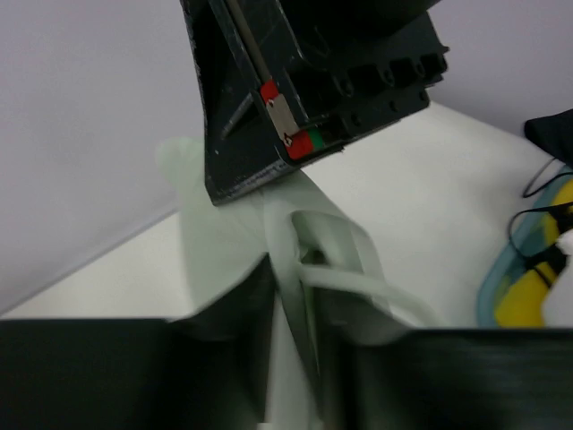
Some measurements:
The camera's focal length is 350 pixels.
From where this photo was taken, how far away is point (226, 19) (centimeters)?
8.8

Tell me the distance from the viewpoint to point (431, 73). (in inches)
4.5

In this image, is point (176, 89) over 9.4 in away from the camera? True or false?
True

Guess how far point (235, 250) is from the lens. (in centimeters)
17.0

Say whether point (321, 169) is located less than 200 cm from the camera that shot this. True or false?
True

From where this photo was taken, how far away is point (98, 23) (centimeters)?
45.8

